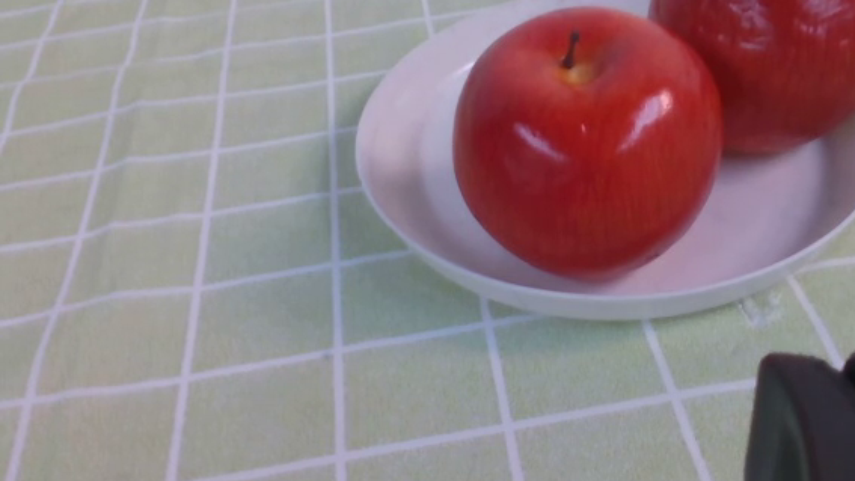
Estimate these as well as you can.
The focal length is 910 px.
**i need the depth for the white plate
[A] 30.9 centimeters
[B] 8.4 centimeters
[C] 4.4 centimeters
[D] 16.1 centimeters**
[A] 30.9 centimeters

**Planning a pinch grasp on the apple at <588, 130>: how wide is it?
[A] 12.9 centimeters
[B] 7.7 centimeters**
[B] 7.7 centimeters

